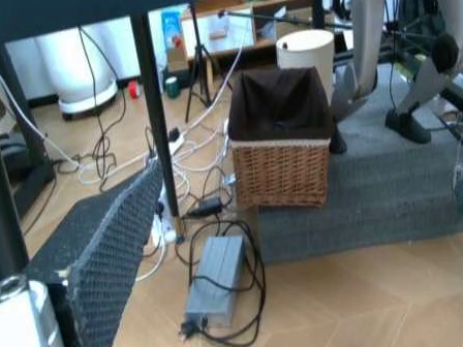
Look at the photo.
**From the image, estimate how long the wicker basket at pixel (x=279, y=172) really is. I need it in centimeters.**
about 28.6 cm

